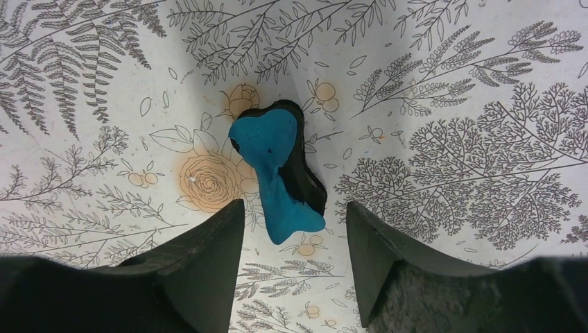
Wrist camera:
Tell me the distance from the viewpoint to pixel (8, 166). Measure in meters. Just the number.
0.189
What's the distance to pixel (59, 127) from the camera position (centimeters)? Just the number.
17.5
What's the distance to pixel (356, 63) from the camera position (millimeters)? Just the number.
150
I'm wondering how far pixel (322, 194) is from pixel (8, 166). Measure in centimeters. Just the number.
19.9
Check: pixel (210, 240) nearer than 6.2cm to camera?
no
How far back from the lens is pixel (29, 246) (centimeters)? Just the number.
21.9
